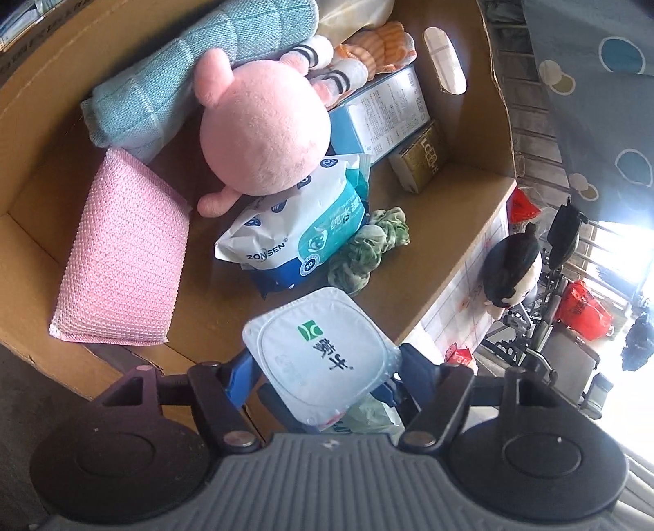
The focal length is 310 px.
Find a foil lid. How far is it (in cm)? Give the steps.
Location: (323, 355)
Edge pixels: (272, 385), (368, 317)
Size in pixels = √((368 - 272)² + (385 - 317)²) = 118 px
True size ≈ 5.0 cm
Depth = focal length · true size / size in pixels = 310 · 5.0 / 118 = 13.1 cm
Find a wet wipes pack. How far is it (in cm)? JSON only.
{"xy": [303, 241], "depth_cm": 22.0}
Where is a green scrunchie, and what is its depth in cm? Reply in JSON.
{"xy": [368, 249], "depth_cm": 26.0}
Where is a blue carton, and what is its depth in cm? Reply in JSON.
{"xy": [384, 110], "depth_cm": 26.7}
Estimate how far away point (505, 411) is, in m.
0.06
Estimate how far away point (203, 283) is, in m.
0.24
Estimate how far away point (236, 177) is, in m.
0.18
